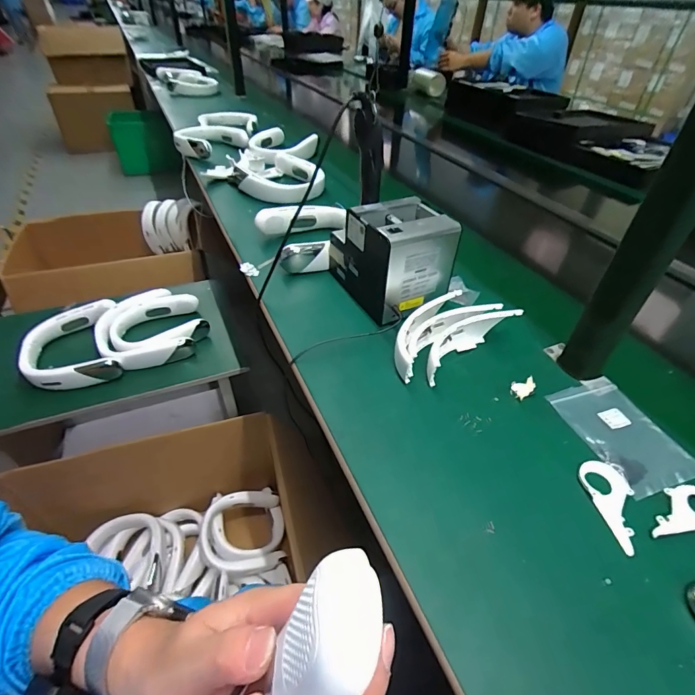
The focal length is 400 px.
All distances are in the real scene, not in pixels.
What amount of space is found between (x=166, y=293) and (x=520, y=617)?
3.255 ft

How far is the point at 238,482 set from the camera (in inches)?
43.61

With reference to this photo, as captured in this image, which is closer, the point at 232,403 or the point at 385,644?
the point at 385,644

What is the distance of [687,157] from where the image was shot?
37.9 centimetres

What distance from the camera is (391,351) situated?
557 mm

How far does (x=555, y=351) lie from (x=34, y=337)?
1.07 m

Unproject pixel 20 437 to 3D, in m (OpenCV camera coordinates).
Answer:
(-0.986, 0.271, 1.215)

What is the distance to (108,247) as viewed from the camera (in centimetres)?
168.8

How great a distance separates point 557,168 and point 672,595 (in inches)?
61.62

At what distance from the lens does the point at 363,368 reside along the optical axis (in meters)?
0.55

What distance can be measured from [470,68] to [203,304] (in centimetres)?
187.8

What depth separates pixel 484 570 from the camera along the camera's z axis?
0.38 meters

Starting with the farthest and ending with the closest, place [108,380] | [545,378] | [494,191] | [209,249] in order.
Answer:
[494,191]
[209,249]
[108,380]
[545,378]

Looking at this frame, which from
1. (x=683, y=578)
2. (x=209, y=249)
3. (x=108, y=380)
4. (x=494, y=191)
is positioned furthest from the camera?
(x=494, y=191)

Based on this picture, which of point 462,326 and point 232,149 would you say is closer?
point 462,326

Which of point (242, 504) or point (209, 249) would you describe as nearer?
point (242, 504)

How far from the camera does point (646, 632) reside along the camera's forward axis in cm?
33.1

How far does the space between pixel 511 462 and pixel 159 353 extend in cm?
75.9

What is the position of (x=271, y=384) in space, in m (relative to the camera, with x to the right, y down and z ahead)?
(-0.270, 0.132, 1.408)

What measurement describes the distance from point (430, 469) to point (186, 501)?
2.836ft

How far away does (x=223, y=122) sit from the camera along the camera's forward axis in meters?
1.42

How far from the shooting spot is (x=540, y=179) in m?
1.63

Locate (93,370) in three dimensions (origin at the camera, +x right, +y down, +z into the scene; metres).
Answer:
(-0.532, 0.049, 0.838)
